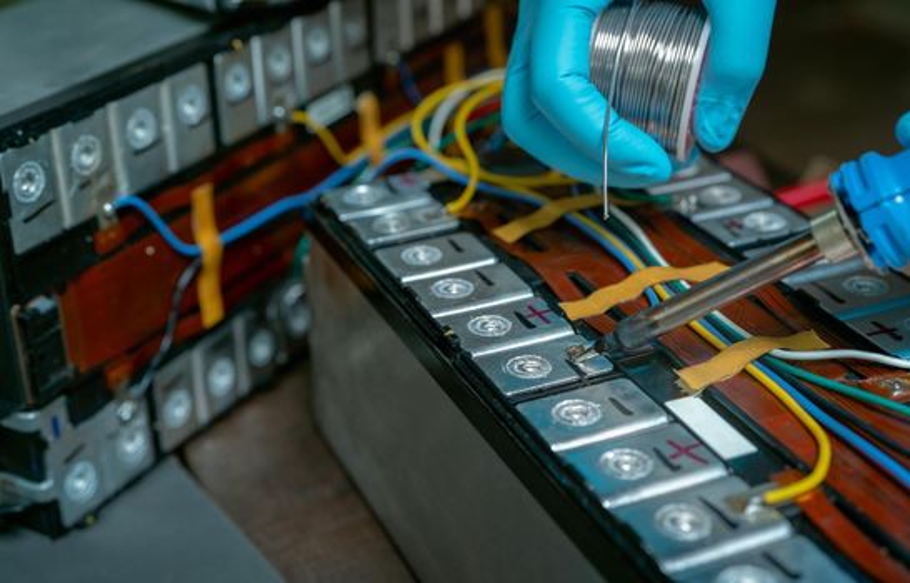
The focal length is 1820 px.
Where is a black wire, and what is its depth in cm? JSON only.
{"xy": [169, 327], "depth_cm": 84.6}
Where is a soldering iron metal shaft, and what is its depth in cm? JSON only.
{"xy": [715, 292], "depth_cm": 68.1}
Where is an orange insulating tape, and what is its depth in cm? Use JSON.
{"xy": [637, 287], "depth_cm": 75.8}
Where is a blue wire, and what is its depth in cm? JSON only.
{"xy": [500, 195], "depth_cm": 83.8}
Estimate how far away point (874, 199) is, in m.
0.645
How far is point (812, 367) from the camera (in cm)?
71.8
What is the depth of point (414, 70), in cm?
98.2
